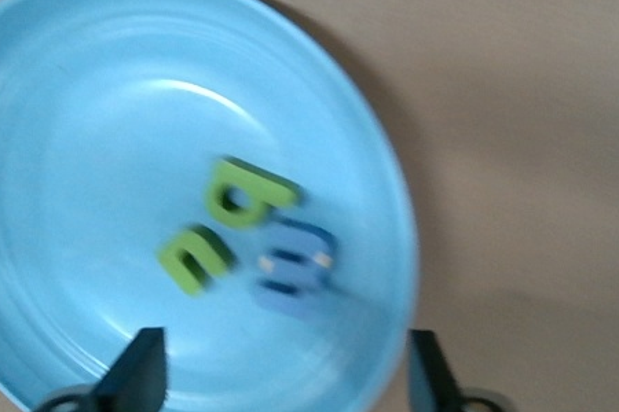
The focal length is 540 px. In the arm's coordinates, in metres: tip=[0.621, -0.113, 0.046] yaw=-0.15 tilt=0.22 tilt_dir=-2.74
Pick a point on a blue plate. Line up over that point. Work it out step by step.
Blue plate: at (54, 133)
Spot straight below the gripper: (312, 309)
Gap right in the picture ≈ -0.104 m
Gap up in the picture ≈ 0.066 m
Picture right, in the arm's axes = (cos(yaw), sin(yaw)) = (cos(-0.15), sin(-0.15)) = (0.989, -0.149)
Picture up, in the arm's axes = (-sin(yaw), cos(yaw)) = (0.149, 0.989)
Move = gap right · picture right + gap up · picture up = -0.104 · (0.989, -0.149) + 0.066 · (0.149, 0.989) = (-0.093, 0.081) m
New position = tip + move = (0.621, -0.113) + (-0.093, 0.081) = (0.528, -0.032) m
Length of the move = √((-0.093)² + 0.081²) = 0.123 m
Lined up already (within 0.02 m)? 0.123 ≥ 0.02, so no
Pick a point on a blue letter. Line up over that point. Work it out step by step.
Blue letter: at (295, 268)
Spot straight below the gripper: (312, 309)
Gap right in the picture ≈ -0.006 m
Gap up in the picture ≈ 0.017 m
Picture right, in the arm's axes = (cos(yaw), sin(yaw)) = (cos(-0.15), sin(-0.15)) = (0.989, -0.149)
Picture up, in the arm's axes = (-sin(yaw), cos(yaw)) = (0.149, 0.989)
Move = gap right · picture right + gap up · picture up = -0.006 · (0.989, -0.149) + 0.017 · (0.149, 0.989) = (-0.003, 0.018) m
New position = tip + move = (0.621, -0.113) + (-0.003, 0.018) = (0.618, -0.095) m
Length of the move = √((-0.003)² + 0.018²) = 0.018 m
Lined up already (within 0.02 m)? 0.018 < 0.02, so yes
